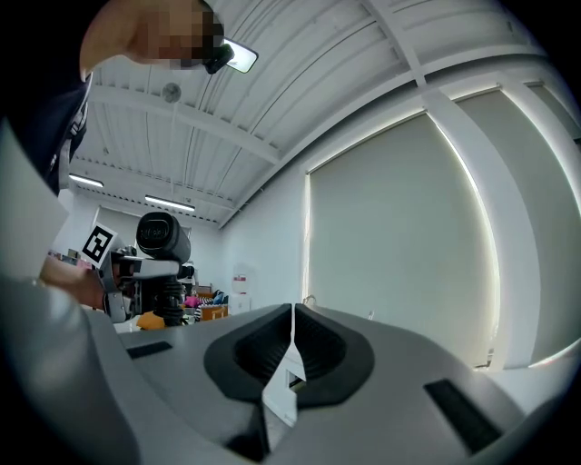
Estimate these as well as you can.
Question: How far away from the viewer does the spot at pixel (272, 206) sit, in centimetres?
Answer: Approximately 219.3 centimetres.

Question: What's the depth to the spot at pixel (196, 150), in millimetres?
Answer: Approximately 1782 millimetres.

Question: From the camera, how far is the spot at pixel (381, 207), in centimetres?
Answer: Approximately 108.5 centimetres.

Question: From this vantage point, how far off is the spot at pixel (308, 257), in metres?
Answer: Approximately 1.548 metres.

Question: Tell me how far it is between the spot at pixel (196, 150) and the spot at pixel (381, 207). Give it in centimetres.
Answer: Approximately 270.8 centimetres.

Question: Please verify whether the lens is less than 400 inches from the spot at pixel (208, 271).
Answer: Yep.

